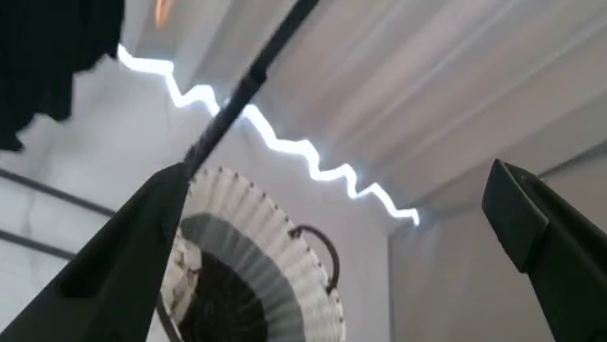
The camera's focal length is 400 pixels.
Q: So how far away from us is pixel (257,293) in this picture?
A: Approximately 102 centimeters.
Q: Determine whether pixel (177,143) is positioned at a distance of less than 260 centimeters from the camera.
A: Yes.
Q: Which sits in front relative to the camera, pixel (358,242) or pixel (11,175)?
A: Pixel (11,175).
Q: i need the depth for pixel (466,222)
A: Approximately 143 centimeters.
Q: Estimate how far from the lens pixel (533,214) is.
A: Approximately 15 centimeters.
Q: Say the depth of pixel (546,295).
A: Approximately 15 centimeters.
